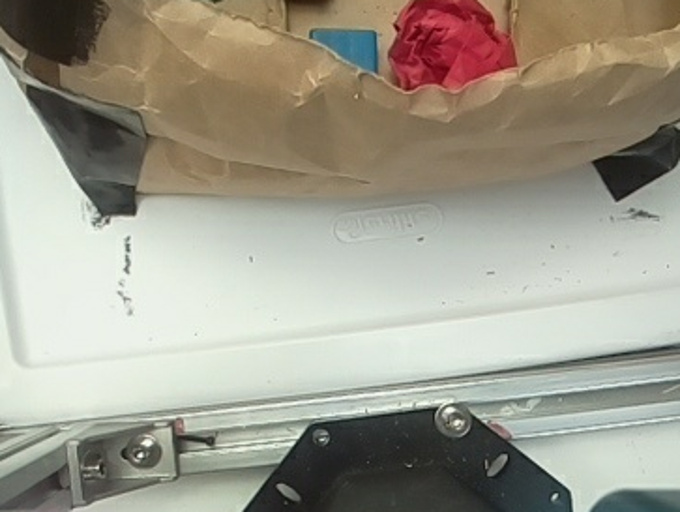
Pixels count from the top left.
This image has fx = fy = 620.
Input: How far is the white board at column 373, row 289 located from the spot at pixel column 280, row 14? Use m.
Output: It's about 0.134 m.
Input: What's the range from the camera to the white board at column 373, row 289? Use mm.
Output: Around 285 mm.
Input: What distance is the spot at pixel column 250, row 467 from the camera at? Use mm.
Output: About 283 mm from the camera.
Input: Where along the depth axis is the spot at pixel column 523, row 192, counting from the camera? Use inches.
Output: The camera is 11.6 in from the spot at pixel column 523, row 192.
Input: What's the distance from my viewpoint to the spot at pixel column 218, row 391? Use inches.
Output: Roughly 10.9 in from the viewpoint.
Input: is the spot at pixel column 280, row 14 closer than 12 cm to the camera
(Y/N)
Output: N
